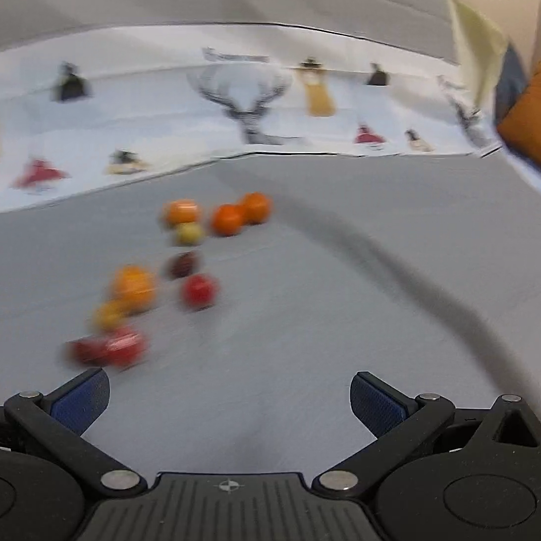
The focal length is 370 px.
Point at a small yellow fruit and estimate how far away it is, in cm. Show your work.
Location: (111, 314)
Opposite edges: (93, 315), (126, 315)
Size in pixels = 126 − 93 = 33 px
Real size ≈ 2.7 cm
Depth = focal length × real size ÷ size in pixels = 370 × 2.7 ÷ 33 = 30.3 cm
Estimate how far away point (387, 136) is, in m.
0.690
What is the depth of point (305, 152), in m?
0.589
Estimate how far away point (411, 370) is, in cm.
27.8
